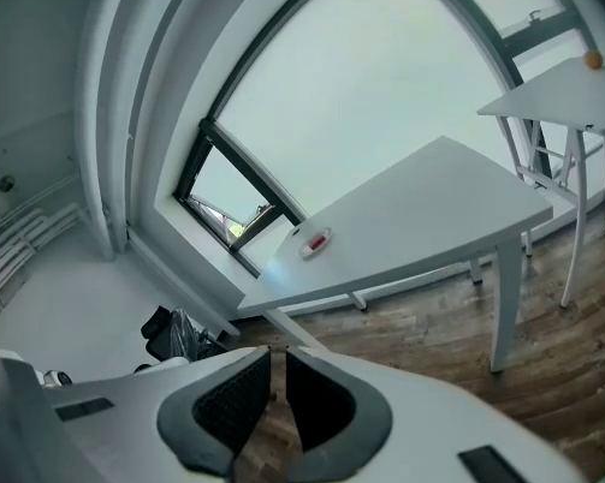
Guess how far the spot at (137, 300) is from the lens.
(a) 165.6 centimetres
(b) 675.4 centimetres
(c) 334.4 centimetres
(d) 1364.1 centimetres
(a)

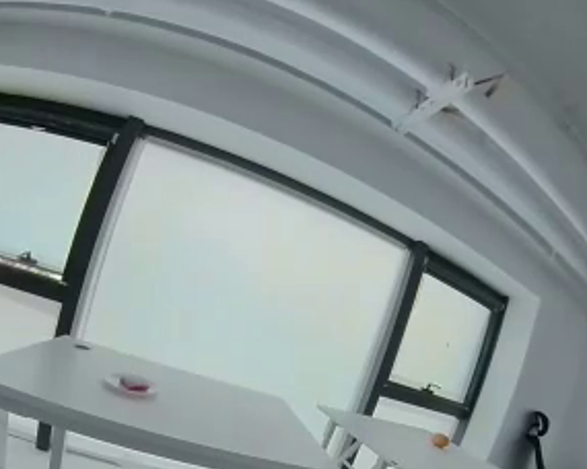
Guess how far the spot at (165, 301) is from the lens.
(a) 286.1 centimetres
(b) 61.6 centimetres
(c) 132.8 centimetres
(c)

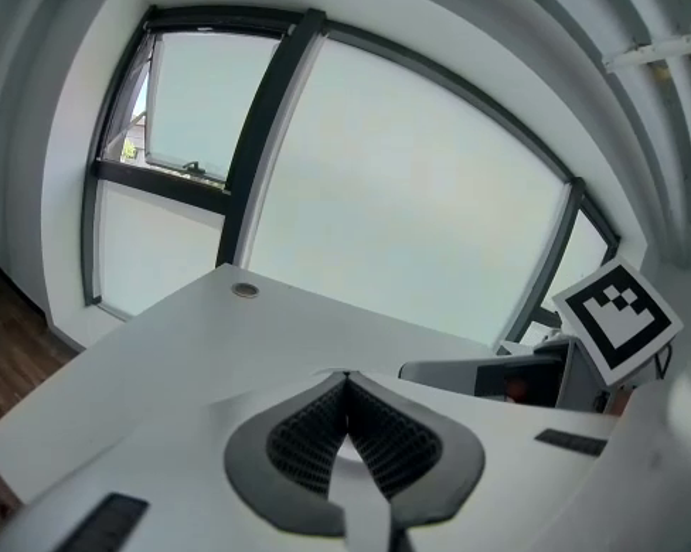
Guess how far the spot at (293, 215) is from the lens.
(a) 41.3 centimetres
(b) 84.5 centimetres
(b)

